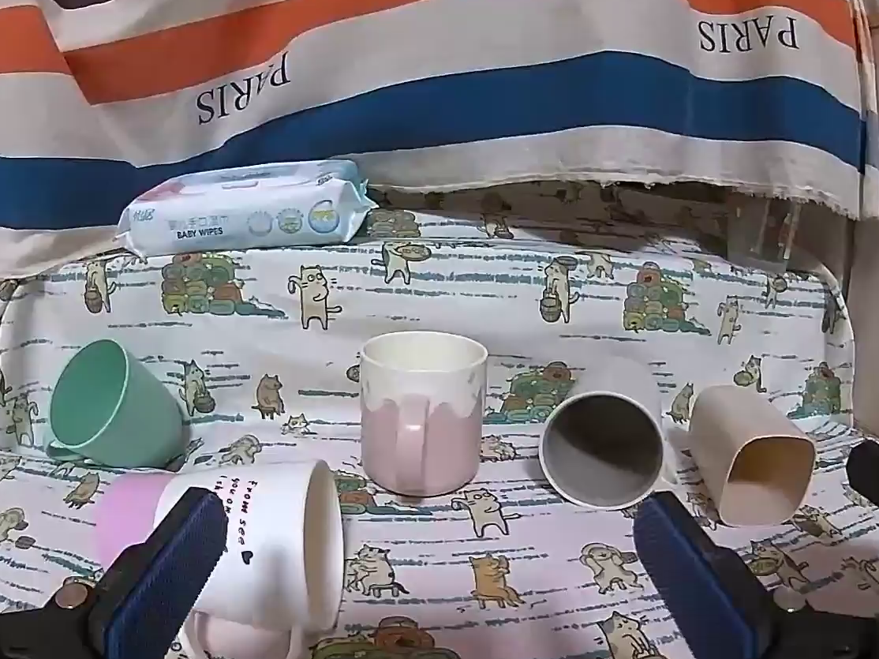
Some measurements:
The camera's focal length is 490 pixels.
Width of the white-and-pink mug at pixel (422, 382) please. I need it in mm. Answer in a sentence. That'd be about 76 millimetres.
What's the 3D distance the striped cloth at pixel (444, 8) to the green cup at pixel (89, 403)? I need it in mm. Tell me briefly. Somewhere around 451 millimetres.
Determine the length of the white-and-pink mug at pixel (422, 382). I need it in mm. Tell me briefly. Probably 117 millimetres.
